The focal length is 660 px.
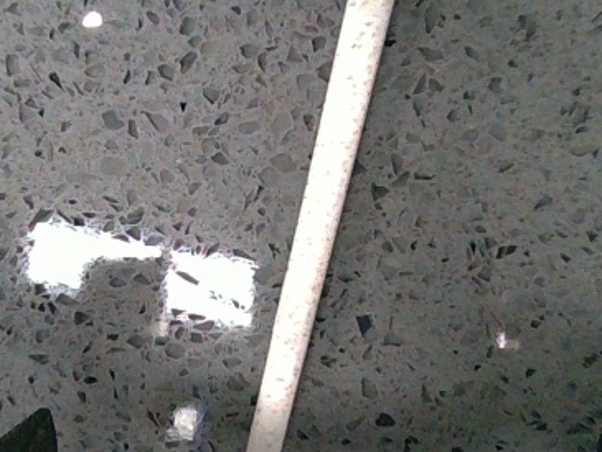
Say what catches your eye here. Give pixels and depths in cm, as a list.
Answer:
- chopstick (310,273): 10.4 cm

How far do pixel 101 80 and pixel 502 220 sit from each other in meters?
0.066

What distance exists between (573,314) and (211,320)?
0.058 metres

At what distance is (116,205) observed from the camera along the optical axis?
0.105 metres

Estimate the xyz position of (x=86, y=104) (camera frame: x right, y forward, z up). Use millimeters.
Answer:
(-34, 103, 19)

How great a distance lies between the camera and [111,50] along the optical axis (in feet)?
0.334

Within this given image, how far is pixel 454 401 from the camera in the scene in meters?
0.109

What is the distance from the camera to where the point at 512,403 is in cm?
10.8

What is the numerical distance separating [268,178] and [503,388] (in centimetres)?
5.2

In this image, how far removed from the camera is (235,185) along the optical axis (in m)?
0.104

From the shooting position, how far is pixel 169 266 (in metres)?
0.106

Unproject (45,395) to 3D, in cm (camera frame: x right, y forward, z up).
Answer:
(-4.5, 11.0, -2.9)

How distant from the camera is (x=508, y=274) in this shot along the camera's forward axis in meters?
0.105

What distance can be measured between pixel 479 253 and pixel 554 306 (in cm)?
1.5

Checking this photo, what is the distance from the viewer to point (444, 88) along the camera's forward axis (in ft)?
0.333
